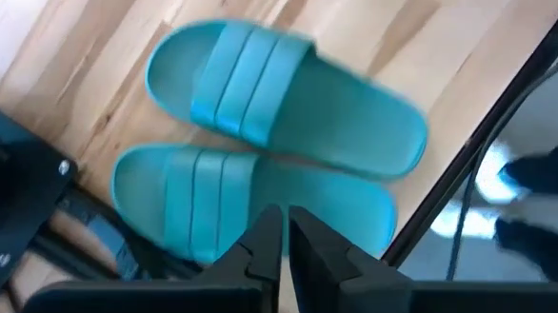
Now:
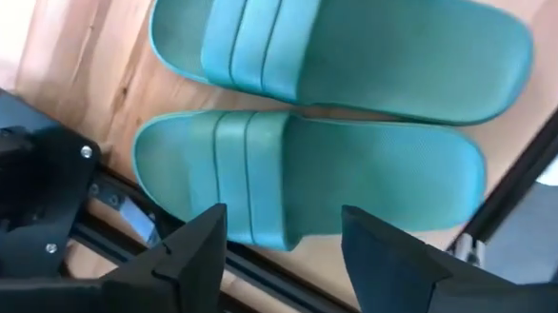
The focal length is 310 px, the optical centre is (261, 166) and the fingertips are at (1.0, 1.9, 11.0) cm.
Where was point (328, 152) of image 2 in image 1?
[284, 190]
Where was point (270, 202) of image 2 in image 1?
[237, 227]
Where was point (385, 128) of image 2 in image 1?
[327, 175]
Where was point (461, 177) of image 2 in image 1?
[379, 218]
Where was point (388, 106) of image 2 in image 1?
[332, 157]
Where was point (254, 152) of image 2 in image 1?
[228, 185]
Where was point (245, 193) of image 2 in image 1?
[216, 218]
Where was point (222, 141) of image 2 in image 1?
[200, 173]
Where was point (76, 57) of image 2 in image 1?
[66, 79]
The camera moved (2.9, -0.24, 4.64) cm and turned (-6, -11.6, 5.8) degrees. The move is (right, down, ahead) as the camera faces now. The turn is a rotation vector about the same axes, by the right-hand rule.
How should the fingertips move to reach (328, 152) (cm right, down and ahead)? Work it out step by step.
Match in image 1: (284, 190)
Lens distortion: small
Without the rotation = (284, 190) rotated by (6, 11.6, -5.8) degrees = (350, 152)
Shift in x = 350 - 328 = 22 px
Pixels from centre = 350 - 261 = 89 px
Depth = (focal length * move right - pixels from centre * move ahead) / shift = (310 * 2.9 - 89 * 4.64) / 22 = (899 - 412.96) / 22 = 486.04 / 22 = 22.1 cm
Right of the camera = (x - centre x) * depth / focal length = (328 - 261) * 22.1 / 310 = 4.8 cm
Down from the camera = (y - centre y) * depth / focal length = (152 - 166) * 22.1 / 310 = -1.0 cm
From the fingertips = (right, down, depth) - fingertips = (4.8, -1.0, 22.1) - (1.0, 1.9, 11.0) = (3.8, -2.9, 11.1) cm
Would the fingertips close on that exact spot? no
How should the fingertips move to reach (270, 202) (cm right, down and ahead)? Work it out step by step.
Match in image 1: (237, 227)
Lens distortion: small
Without the rotation = (237, 227) rotated by (6, 11.6, -5.8) degrees = (304, 193)
Shift in x = 304 - 270 = 34 px
Pixels from centre = 304 - 261 = 43 px
Depth = (focal length * move right - pixels from centre * move ahead) / shift = (310 * 2.9 - 43 * 4.64) / 34 = (899 - 199.52) / 34 = 699.48 / 34 = 20.6 cm
Right of the camera = (x - centre x) * depth / focal length = (270 - 261) * 20.6 / 310 = 0.6 cm
Down from the camera = (y - centre y) * depth / focal length = (202 - 166) * 20.6 / 310 = 2.4 cm
From the fingertips = (right, down, depth) - fingertips = (0.6, 2.4, 20.6) - (1.0, 1.9, 11.0) = (-0.4, 0.5, 9.6) cm
Would the fingertips close on that exact spot? no
